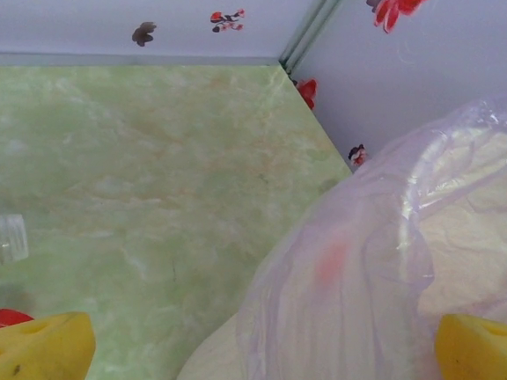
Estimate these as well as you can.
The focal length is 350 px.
sideways alignment to the white-labelled bottle - 208 mm to the left
the white-labelled bottle camera range - 271 mm
